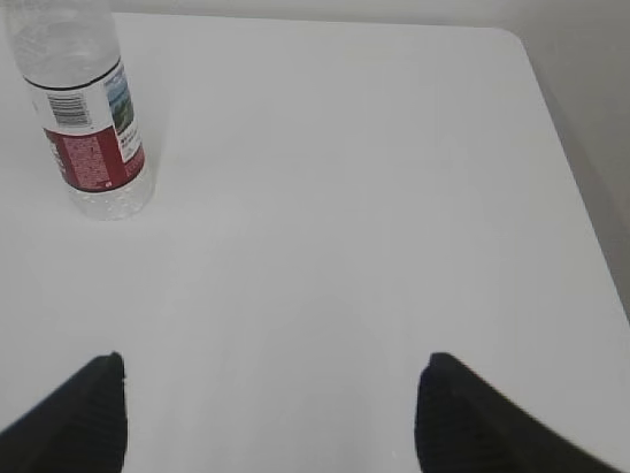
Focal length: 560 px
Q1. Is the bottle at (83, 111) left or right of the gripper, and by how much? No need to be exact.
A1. 11 cm left.

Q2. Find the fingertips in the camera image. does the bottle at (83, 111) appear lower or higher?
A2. Higher.

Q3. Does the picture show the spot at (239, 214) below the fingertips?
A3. No.

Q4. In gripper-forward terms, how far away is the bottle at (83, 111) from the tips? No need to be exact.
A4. Around 27 cm.

